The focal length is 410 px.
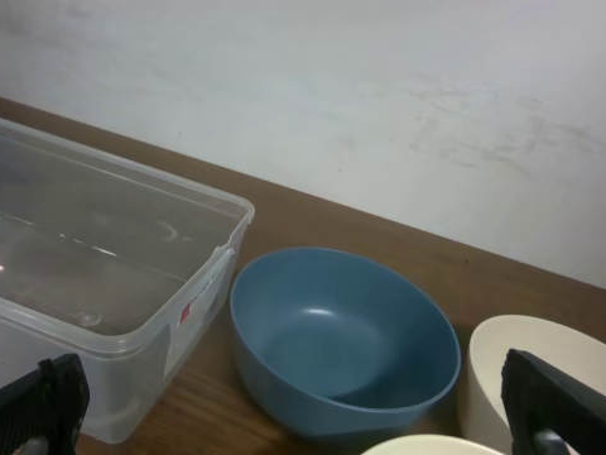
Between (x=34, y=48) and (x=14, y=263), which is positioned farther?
(x=34, y=48)

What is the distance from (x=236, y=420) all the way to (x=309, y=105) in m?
0.444

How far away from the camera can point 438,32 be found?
0.519m

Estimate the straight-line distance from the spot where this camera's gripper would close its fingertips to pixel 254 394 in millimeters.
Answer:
195

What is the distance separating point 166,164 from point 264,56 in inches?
8.55

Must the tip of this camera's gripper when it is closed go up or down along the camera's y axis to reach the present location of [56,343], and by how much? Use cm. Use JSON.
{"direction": "down", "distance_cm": 2.2}

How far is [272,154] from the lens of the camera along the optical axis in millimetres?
638

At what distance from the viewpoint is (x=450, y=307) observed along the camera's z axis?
1.534 ft

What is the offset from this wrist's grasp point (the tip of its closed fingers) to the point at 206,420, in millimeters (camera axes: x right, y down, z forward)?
(-60, 94, 176)

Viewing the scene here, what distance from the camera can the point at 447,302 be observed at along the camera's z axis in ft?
1.555

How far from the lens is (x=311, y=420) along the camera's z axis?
242 millimetres

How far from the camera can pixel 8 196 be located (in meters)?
0.392

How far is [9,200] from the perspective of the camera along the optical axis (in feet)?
1.295

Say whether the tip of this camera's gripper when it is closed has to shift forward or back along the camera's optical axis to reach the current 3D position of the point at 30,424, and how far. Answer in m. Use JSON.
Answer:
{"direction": "back", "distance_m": 0.022}

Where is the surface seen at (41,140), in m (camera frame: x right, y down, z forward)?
(-0.236, -0.078, 0.356)

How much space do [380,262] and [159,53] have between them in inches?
17.58

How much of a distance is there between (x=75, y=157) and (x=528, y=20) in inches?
20.69

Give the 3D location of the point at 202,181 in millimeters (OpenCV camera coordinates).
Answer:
(-148, -68, 598)

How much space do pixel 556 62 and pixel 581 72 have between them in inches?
1.27

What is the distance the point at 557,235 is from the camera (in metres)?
0.597

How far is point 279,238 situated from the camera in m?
0.508

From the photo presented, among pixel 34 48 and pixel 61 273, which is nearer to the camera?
pixel 61 273

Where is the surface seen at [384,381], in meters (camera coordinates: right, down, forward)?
(0.065, 0.124, 0.334)

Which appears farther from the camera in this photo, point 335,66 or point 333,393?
point 335,66

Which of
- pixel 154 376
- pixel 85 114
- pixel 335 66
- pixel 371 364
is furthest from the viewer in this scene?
pixel 85 114

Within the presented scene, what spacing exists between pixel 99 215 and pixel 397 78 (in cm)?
40.9

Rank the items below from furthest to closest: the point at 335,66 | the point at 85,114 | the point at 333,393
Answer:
the point at 85,114 → the point at 335,66 → the point at 333,393
